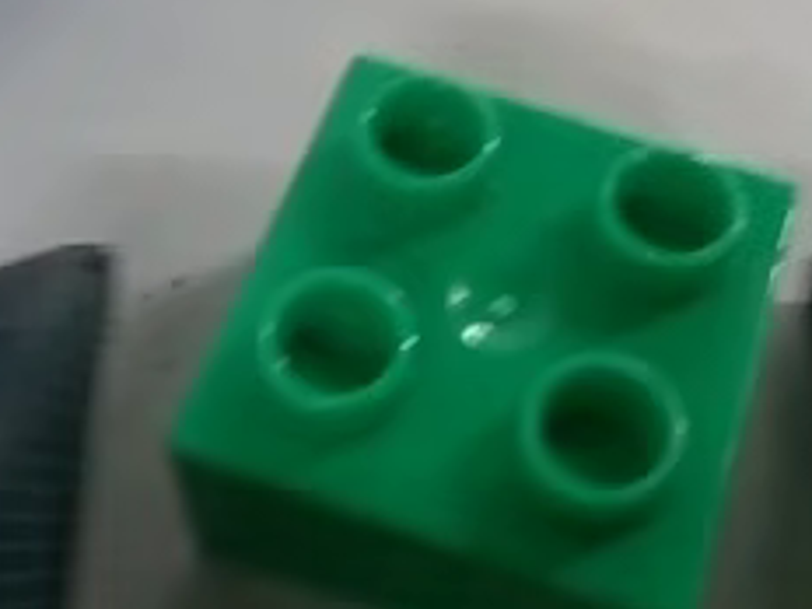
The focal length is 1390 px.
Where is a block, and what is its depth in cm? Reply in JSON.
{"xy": [491, 369], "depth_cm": 8.3}
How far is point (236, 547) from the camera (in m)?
0.092
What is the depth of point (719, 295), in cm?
8.4
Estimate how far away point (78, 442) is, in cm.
9.6
